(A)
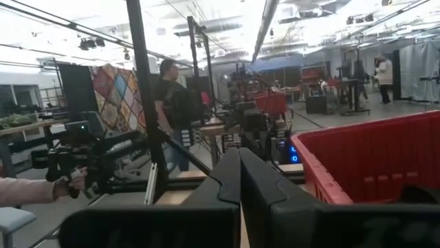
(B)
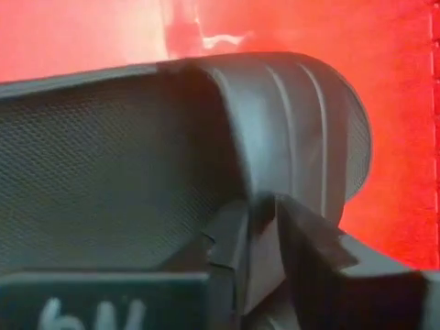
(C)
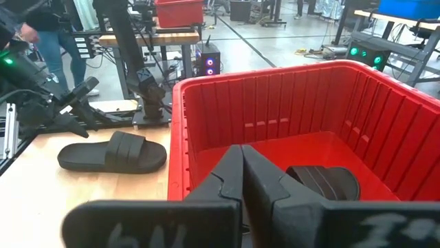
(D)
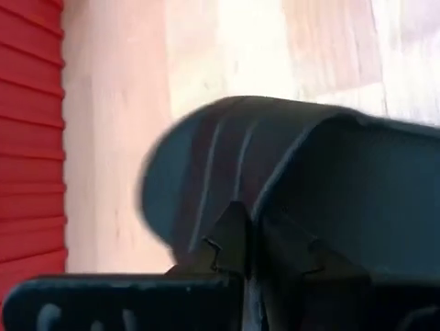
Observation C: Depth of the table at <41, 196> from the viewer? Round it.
0.5 m.
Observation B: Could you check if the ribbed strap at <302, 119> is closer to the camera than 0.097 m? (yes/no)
No.
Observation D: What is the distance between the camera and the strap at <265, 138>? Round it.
0.1 m.
